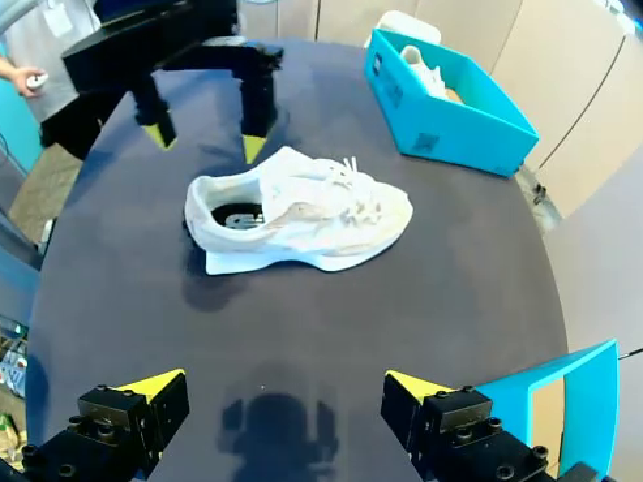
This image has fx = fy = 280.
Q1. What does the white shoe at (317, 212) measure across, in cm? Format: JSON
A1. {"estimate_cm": 12.4}

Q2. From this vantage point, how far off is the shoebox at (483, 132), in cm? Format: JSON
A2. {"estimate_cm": 35.1}

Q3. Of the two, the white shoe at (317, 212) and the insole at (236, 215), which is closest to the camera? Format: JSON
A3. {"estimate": "white shoe"}

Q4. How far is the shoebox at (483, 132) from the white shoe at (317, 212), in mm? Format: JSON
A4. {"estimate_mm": 392}

